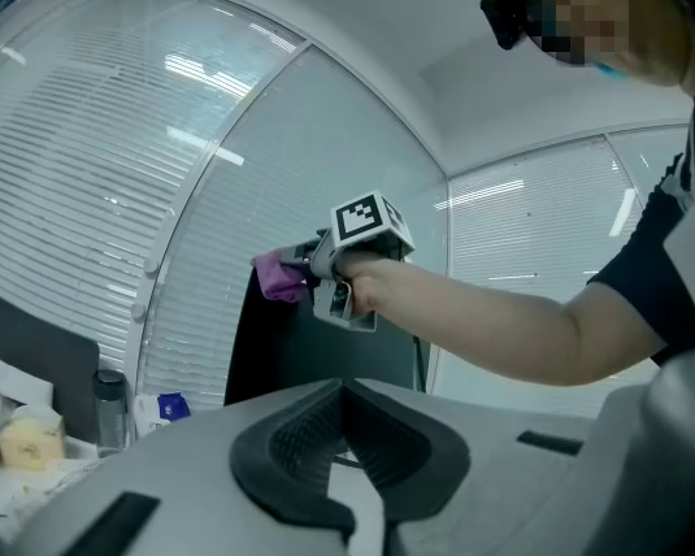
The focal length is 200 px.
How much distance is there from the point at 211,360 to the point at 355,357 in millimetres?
329

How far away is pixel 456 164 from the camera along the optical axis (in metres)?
1.25

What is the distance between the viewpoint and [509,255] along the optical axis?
89.4 cm

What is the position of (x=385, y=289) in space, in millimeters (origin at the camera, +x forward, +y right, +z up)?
(213, 41, -12)

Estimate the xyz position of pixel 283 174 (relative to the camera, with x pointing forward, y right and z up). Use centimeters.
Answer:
(52.4, -18.4, 30.3)

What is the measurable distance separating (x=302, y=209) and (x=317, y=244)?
349 millimetres

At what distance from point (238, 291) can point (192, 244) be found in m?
0.15

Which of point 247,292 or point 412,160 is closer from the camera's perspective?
point 247,292

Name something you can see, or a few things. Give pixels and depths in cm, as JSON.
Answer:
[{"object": "monitor", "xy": [307, 352], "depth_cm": 35.1}, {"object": "cloth", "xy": [277, 276], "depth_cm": 28.7}]

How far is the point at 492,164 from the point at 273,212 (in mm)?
1472

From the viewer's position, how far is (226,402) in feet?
0.82

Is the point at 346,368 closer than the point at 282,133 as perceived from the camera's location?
Yes

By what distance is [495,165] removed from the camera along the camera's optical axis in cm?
106.7

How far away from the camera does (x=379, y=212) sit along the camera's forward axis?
0.21 m

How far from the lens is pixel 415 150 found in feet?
3.50

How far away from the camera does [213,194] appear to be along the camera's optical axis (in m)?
0.40

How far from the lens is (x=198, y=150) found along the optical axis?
1.194ft

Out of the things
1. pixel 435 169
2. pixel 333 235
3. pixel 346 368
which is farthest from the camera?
pixel 435 169
